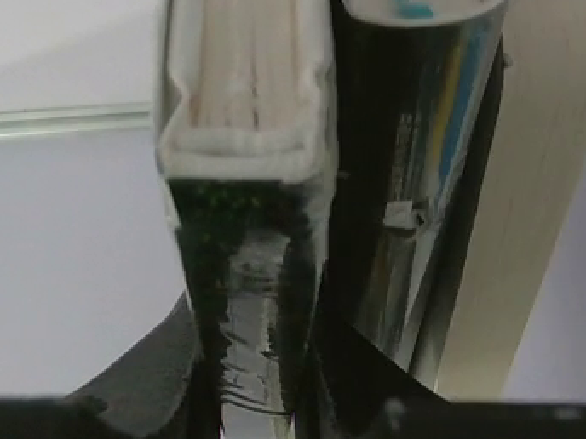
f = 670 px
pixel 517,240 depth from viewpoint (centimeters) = 11
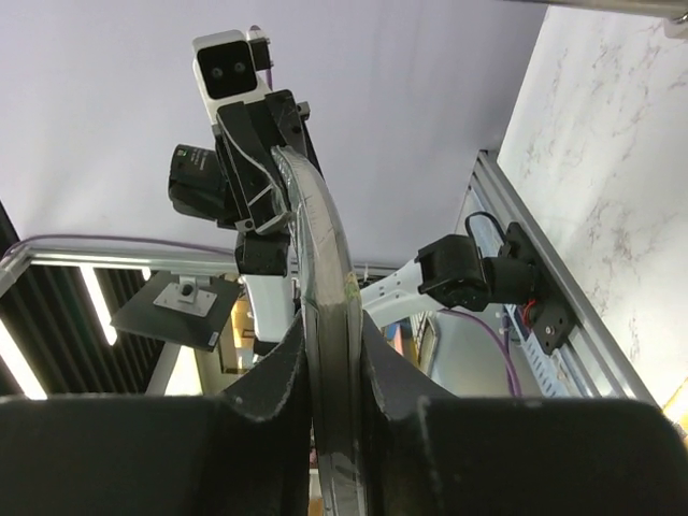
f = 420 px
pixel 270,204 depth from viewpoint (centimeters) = 32
